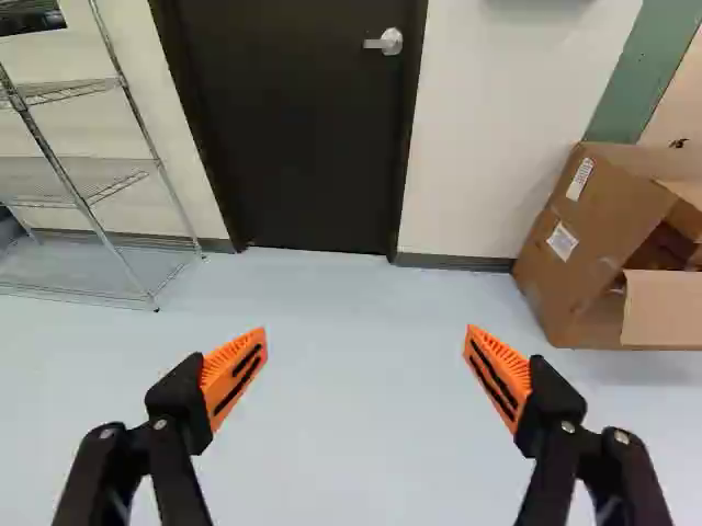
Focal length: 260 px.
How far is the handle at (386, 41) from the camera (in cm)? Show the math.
True size ≈ 14.6 cm
Edge pixels: (363, 41), (403, 41)
Size in the image = 403 - 363 = 40 px
Distance = focal length × true size / size in the image = 260 × 14.6 / 40 = 94.9 cm
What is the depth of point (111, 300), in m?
1.247
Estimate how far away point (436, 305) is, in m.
1.274
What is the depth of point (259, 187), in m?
1.395
